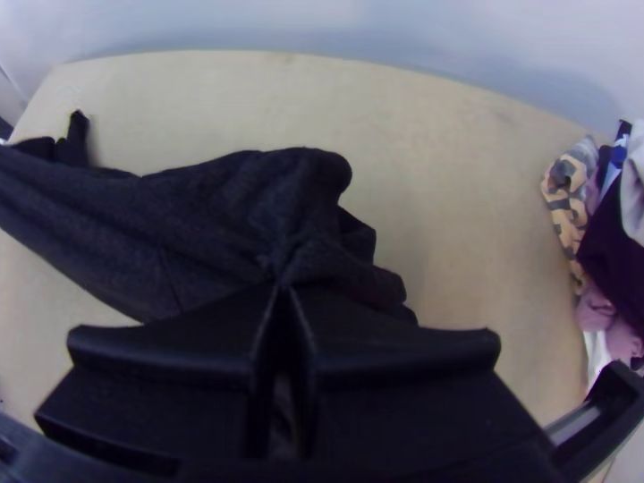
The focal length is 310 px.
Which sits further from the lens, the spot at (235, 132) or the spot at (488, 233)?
the spot at (235, 132)
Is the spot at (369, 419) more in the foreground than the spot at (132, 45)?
yes
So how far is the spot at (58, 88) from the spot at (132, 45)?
201 mm
